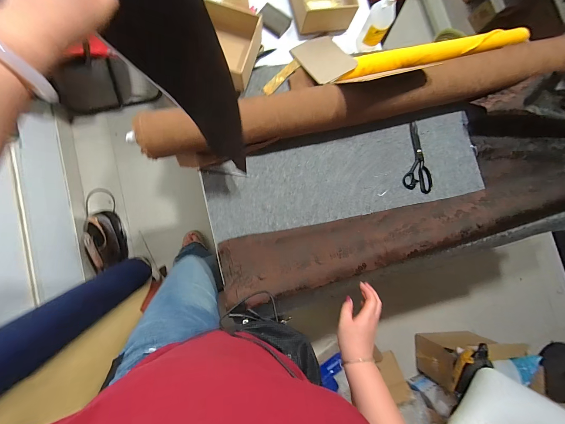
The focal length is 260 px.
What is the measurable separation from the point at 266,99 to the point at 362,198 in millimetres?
421

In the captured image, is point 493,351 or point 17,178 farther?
point 493,351

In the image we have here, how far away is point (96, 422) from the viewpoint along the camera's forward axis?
17.7cm

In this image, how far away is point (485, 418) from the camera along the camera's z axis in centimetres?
105.2

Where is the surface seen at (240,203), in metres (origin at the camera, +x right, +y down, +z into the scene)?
(-0.128, -0.027, 0.788)

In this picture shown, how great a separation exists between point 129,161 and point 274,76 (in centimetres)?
104.6

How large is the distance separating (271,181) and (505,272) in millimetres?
1630

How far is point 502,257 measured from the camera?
155.3 cm

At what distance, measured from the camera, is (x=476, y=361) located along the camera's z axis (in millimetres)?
1132

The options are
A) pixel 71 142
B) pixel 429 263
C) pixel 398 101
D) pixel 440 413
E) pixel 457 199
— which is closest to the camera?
pixel 398 101

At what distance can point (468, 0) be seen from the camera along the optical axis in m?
1.818

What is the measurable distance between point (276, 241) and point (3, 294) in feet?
3.182

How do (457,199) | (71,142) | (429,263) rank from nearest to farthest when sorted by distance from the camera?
(457,199), (71,142), (429,263)

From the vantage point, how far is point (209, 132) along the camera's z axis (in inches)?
26.09

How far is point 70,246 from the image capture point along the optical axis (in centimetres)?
120.3

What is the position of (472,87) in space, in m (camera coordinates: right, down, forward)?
(0.611, -0.401, 0.842)

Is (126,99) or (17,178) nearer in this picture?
(17,178)

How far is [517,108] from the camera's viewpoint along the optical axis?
0.809m

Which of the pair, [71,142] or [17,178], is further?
[71,142]

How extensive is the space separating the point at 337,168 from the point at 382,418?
630 millimetres

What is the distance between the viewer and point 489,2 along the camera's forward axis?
157.9 cm

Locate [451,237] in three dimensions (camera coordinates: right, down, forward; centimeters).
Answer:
(51.6, 7.9, 80.1)

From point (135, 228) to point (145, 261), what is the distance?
0.194 meters
